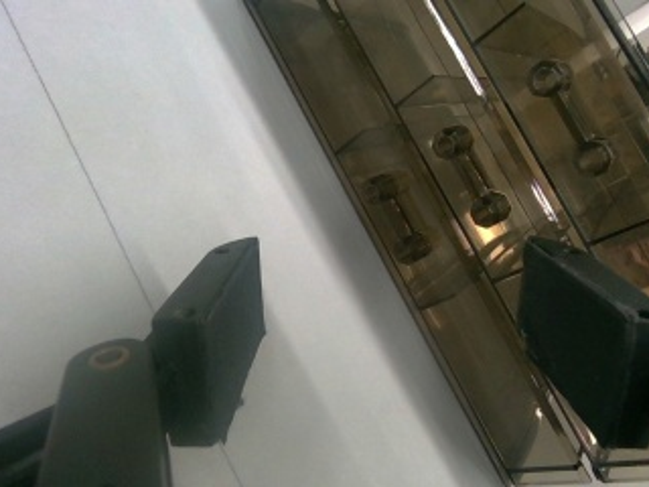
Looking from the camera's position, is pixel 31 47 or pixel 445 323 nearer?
pixel 31 47

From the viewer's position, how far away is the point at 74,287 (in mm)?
106

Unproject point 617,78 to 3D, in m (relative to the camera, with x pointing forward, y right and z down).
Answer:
(0.109, 0.076, -0.043)

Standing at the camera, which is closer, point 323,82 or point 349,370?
point 349,370

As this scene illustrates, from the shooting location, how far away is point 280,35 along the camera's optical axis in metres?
0.180

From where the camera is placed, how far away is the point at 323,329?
146mm

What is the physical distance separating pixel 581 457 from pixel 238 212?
144 millimetres

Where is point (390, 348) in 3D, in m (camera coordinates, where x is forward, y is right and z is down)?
(0.162, 0.024, 0.039)

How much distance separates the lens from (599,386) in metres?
0.072

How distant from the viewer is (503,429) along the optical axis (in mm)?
164

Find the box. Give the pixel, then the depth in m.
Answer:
(491,153), 0.137 m

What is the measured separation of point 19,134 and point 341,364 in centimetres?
10.9

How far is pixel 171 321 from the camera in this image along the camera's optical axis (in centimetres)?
6.7

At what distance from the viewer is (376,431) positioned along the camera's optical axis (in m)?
0.143

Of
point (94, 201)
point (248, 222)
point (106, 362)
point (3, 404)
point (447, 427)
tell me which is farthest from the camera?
point (447, 427)

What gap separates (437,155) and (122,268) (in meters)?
0.097

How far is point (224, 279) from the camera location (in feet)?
0.261

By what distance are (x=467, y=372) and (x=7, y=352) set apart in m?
0.143
